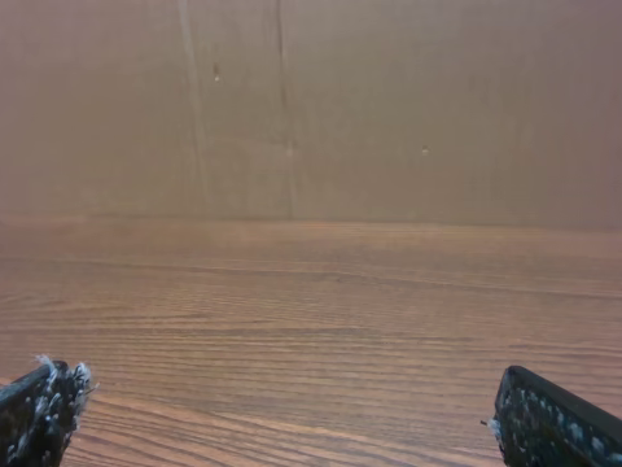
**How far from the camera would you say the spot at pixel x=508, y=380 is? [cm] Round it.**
approximately 9 cm

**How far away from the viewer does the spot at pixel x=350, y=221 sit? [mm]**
approximately 653 mm

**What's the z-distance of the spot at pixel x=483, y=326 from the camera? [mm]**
approximately 410 mm

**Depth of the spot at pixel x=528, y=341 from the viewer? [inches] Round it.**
approximately 15 in

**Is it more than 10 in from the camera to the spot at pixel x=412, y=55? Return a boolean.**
true

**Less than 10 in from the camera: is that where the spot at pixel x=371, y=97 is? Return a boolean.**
false

